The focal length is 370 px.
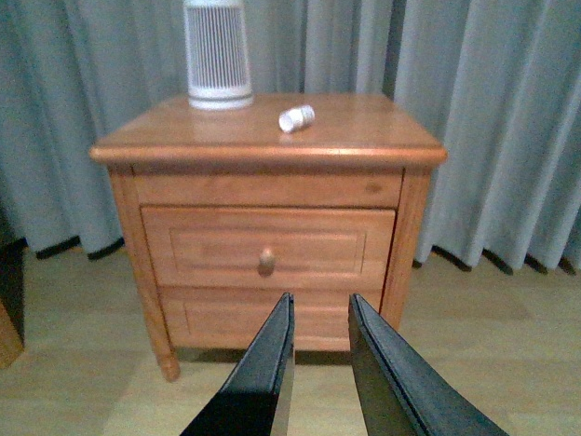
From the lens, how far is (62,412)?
0.697 metres

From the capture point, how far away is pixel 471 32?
2.531 ft

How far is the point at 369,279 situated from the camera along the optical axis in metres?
0.608

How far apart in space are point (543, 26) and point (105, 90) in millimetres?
985

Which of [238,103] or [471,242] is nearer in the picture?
[238,103]

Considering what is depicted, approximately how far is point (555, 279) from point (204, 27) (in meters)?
1.114

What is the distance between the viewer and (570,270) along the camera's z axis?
3.569 feet

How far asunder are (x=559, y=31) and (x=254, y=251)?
2.628 feet

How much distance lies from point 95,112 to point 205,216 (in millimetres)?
601

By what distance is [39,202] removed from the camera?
1.078m

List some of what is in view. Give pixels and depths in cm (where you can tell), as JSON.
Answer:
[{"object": "nightstand", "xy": [344, 137]}, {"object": "large white ribbed cylinder", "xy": [217, 53], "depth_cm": 66.1}, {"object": "medicine bottle", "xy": [297, 118], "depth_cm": 54.5}]

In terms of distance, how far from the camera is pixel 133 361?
0.800 meters

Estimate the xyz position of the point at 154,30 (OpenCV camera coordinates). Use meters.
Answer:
(-0.319, -0.439, 0.867)

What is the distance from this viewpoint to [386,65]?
857 millimetres

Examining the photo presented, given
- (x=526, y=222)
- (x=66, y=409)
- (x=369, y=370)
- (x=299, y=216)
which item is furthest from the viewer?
(x=526, y=222)

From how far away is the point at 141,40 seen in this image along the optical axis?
88.3cm

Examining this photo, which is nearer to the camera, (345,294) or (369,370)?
(369,370)

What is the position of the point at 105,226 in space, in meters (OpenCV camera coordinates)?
(-0.559, 0.027, 1.115)
